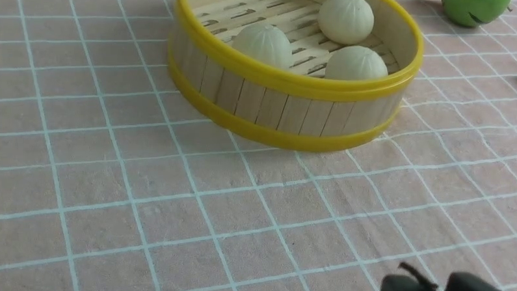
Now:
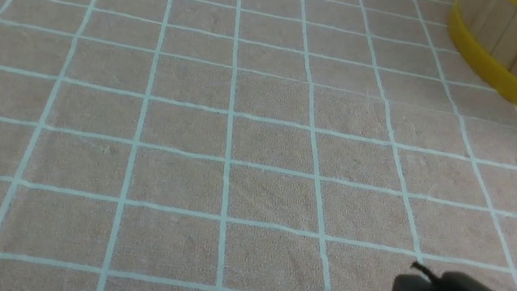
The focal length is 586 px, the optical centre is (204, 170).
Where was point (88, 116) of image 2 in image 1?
out of view
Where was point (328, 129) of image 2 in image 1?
[75, 206]
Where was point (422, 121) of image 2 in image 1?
[153, 170]
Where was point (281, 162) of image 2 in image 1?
[36, 253]
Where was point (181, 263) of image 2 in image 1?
out of view
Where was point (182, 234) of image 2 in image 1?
out of view
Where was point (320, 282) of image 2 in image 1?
out of view
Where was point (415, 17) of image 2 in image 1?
[138, 64]
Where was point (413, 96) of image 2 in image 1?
[144, 147]
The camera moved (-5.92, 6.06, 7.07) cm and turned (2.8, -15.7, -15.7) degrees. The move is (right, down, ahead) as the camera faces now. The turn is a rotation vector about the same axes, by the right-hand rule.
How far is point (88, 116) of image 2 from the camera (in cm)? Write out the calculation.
In image 1: out of view, so can't triangulate
Depth ≈ 32.4 cm
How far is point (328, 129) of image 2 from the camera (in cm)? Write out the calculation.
In image 1: (75, 206)
Lens distortion: small
Corrected for the turn = (75, 206) rotated by (-2.8, 15.7, 15.7) degrees = (227, 220)
Parallax in x = 227 - 328 = -101 px
Pixels from centre = 227 - 204 = 23 px
Depth = (focal length × move right - pixels from centre × move ahead) / parallax = (586 × (-5.92) - 23 × 7.07) / (-101) = (-3469.12 - 162.61) / (-101) = -3631.73 / (-101) = 36.0 cm
